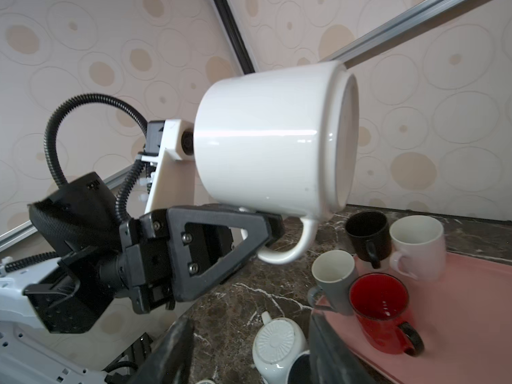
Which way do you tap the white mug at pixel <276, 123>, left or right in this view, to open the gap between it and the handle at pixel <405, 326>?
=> Left.
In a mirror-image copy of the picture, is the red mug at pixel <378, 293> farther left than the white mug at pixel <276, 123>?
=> Yes.
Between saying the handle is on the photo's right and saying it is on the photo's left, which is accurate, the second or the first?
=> The first.
